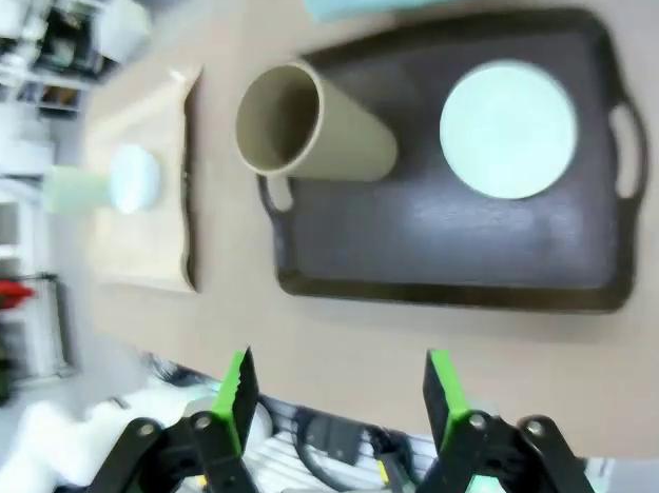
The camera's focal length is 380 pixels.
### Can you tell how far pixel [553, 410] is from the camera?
Around 0.316 metres

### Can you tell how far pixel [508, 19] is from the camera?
Around 0.305 metres

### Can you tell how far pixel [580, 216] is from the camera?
Around 0.297 metres

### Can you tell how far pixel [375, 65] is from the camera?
Around 0.396 metres

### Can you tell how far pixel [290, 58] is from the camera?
Around 0.459 metres

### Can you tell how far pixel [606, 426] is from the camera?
Around 0.280 metres

